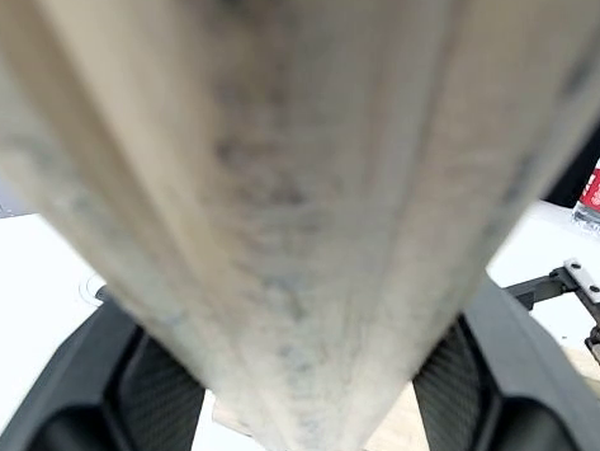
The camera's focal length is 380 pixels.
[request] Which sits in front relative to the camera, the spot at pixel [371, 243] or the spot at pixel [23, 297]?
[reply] The spot at pixel [371, 243]
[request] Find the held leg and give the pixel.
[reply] [312, 154]
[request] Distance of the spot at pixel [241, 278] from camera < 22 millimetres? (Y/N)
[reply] N
